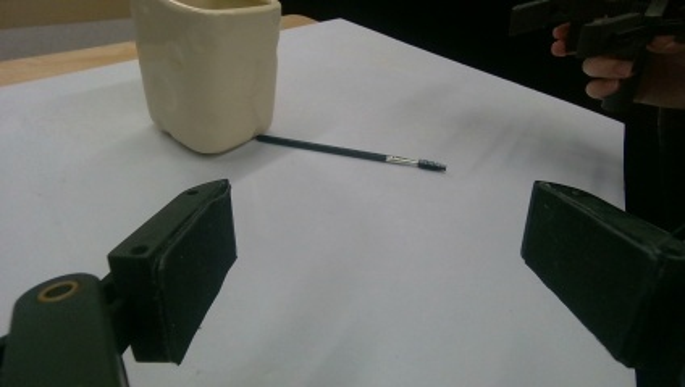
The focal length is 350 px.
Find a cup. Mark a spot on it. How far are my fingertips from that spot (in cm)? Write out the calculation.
Where the fingertips would meet: pixel (373, 199), depth ≈ 11.2 cm
Cup: pixel (205, 39), depth ≈ 21.3 cm
Ahead = object depth − fingertip depth = 21.3 − 11.2 = 10.1 cm
Right of the fingertips ≈ -9.3 cm
Down from the fingertips ≈ -9.6 cm
Distance = √(ahead² + right² + down²) = √(10.1² + (-9.3)² + (-9.6)²) = 16.8 cm
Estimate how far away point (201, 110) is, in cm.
24.4
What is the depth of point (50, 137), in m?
0.261
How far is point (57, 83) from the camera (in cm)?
32.1
